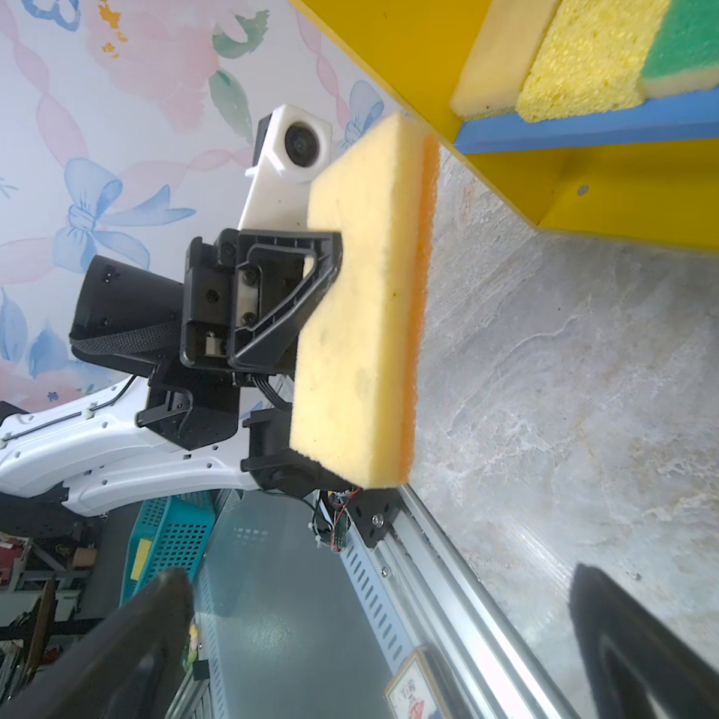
Operator: Which way is the yellow sponge @ column 508, row 41 from the gripper, left or right? Reply in plain English.
Robot: My answer: right.
Operator: Along the approach direction, how far must the gripper still advance to reach the yellow sponge @ column 508, row 41 in cm? No need to be exact. Reply in plain English.
Robot: Around 27 cm to go.
